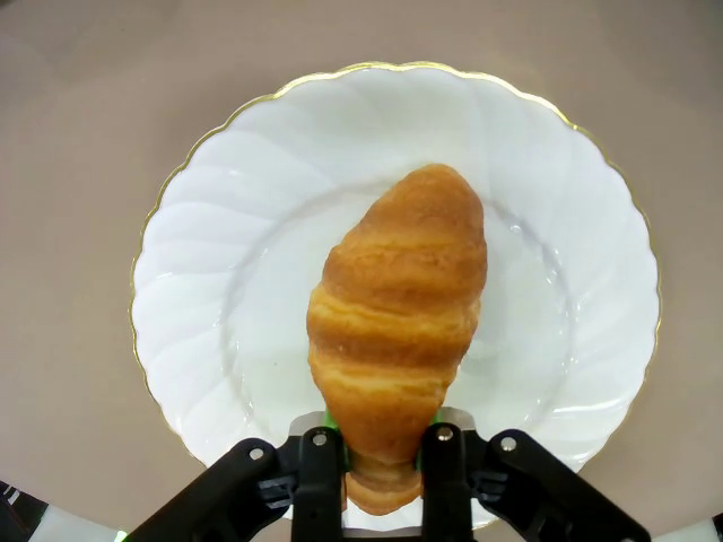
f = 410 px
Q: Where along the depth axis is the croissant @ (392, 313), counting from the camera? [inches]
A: 4.4 in
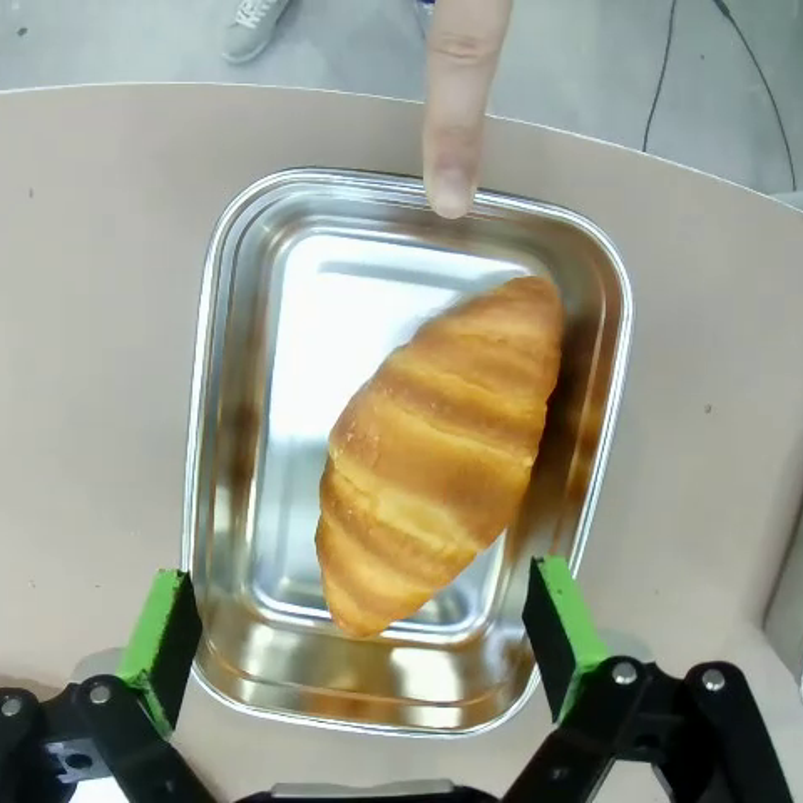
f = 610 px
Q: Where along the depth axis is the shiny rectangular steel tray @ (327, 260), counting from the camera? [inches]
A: 8.6 in
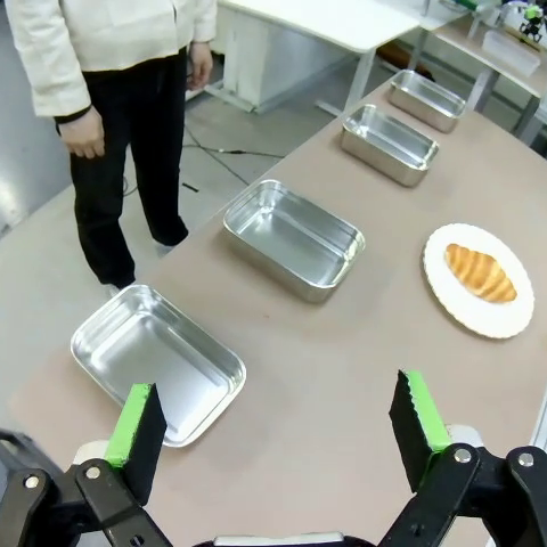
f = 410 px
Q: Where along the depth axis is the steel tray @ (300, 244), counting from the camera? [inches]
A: 24.1 in
